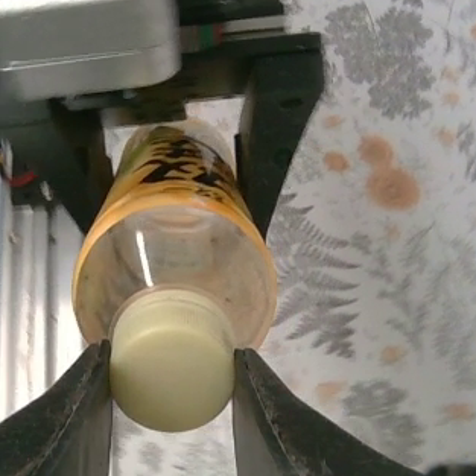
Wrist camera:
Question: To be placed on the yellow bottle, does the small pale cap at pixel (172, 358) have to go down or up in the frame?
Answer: up

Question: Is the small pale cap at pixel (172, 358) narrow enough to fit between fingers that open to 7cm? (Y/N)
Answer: Y

